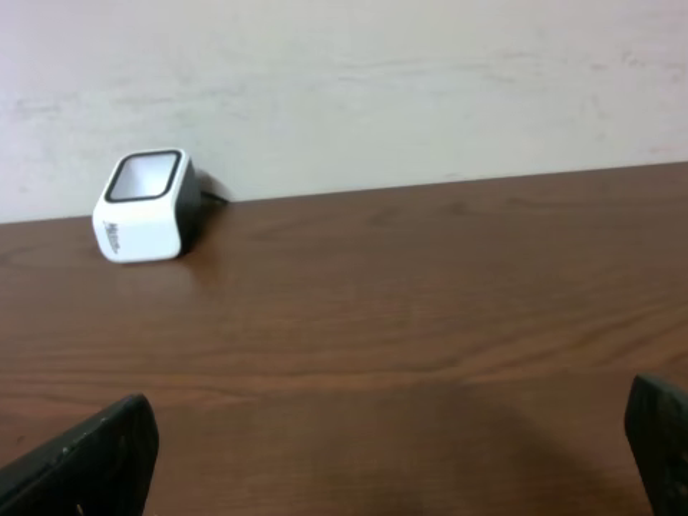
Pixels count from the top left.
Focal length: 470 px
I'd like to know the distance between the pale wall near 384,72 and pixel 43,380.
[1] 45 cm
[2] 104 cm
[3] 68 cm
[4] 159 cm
[1]

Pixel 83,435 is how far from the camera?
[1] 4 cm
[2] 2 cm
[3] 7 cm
[3]

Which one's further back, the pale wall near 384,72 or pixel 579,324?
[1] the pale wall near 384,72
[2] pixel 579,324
[1]

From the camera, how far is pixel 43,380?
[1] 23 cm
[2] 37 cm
[2]

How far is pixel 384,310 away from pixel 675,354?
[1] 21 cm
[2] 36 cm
[1]

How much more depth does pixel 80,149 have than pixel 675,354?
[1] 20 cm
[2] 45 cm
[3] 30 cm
[3]

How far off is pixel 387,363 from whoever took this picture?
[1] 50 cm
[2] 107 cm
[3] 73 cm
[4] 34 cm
[4]

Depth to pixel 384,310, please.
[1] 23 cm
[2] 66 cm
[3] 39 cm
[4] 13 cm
[3]

